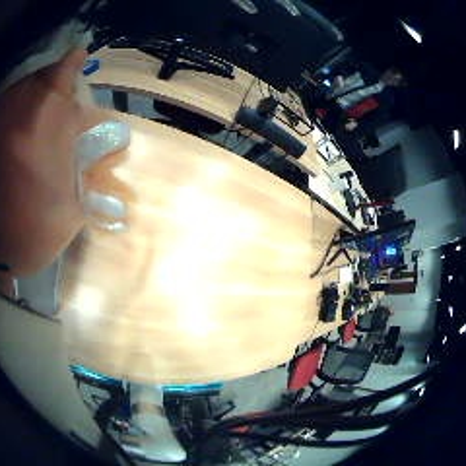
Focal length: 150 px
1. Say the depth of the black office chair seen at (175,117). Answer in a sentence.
From the viewpoint of this photo, the black office chair seen at (175,117) is 28.8 in away.
